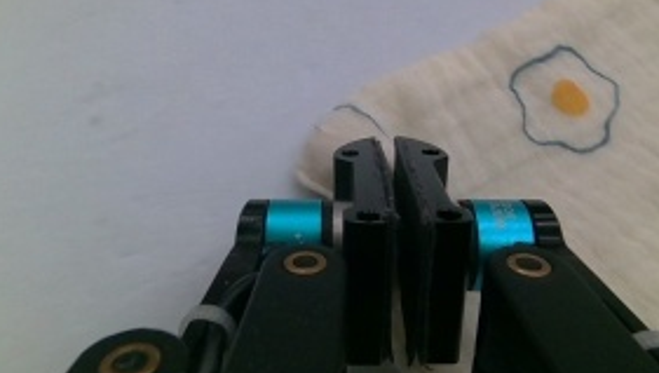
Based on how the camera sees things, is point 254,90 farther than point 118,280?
Yes

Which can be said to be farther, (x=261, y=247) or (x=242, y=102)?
(x=242, y=102)

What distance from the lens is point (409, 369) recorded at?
0.084m

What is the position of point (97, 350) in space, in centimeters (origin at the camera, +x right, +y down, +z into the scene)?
(-2.6, 1.9, 5.9)

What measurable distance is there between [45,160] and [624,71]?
0.481 ft

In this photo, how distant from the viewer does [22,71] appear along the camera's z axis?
0.141 meters

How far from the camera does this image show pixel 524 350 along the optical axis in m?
0.061

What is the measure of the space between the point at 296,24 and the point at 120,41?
5.1cm

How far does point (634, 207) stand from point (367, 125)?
0.060m

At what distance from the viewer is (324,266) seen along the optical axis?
0.228ft

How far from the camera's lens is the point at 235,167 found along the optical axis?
0.120 meters

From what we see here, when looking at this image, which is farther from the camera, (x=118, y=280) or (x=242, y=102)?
(x=242, y=102)

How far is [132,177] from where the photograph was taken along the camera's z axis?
12.1 centimetres

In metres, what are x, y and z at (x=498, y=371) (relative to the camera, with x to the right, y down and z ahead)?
(0.024, 0.026, 0.072)

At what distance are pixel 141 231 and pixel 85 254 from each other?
0.042ft

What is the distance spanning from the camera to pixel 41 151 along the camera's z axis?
0.127m

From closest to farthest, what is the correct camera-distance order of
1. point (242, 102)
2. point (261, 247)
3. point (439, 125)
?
1. point (261, 247)
2. point (439, 125)
3. point (242, 102)

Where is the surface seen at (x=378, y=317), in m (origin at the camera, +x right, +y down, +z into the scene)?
(0.008, 0.020, 0.080)

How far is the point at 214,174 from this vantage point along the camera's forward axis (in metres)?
0.120

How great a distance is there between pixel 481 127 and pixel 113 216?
87mm

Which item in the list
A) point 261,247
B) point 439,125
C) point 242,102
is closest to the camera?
point 261,247

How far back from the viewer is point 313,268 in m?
0.069

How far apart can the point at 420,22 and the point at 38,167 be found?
10.6 centimetres
